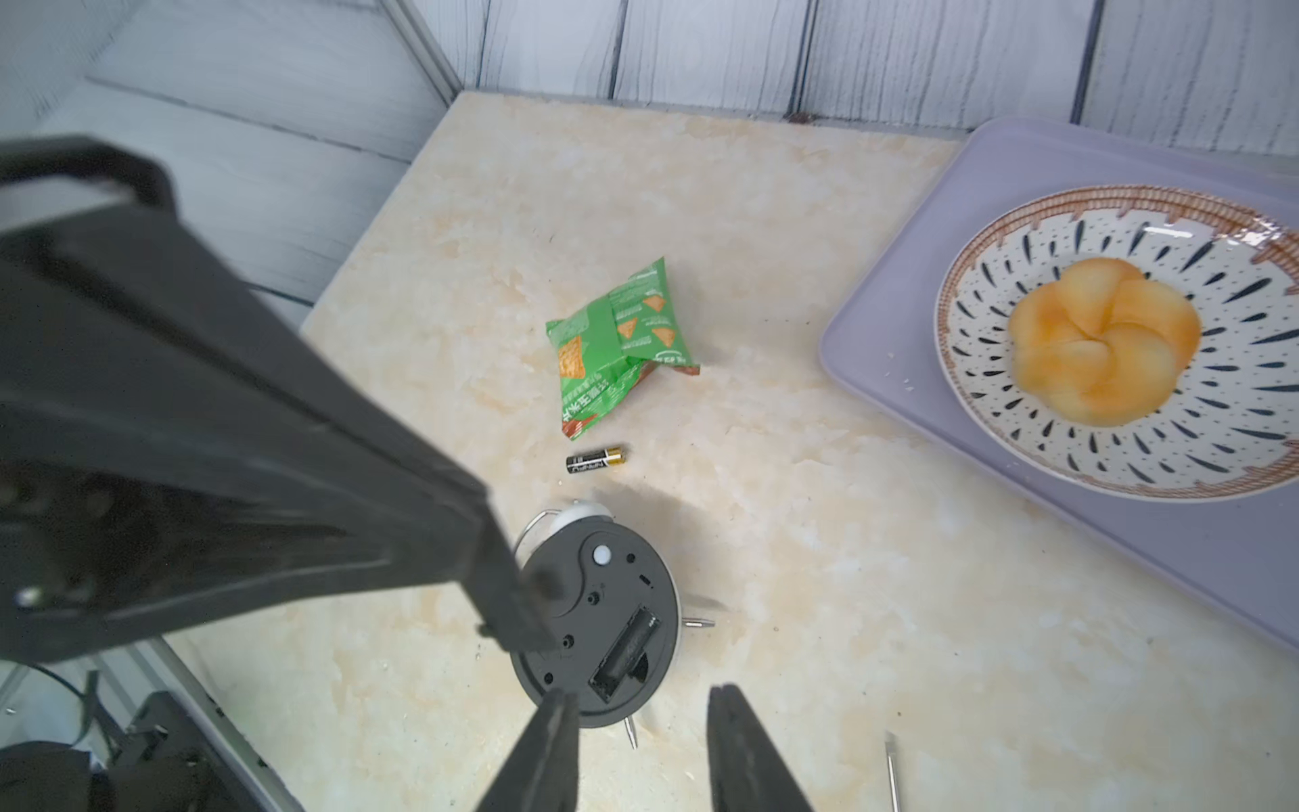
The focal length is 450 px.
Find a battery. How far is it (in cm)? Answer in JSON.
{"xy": [597, 460], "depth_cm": 37.5}
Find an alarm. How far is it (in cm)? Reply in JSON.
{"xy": [597, 618], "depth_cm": 28.8}
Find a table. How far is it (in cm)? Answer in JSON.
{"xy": [807, 578], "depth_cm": 30.8}
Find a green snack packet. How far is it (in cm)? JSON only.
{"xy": [618, 336], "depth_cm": 34.8}
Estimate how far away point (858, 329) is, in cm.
35.2
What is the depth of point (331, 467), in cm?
7.0
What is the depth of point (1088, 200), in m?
0.31
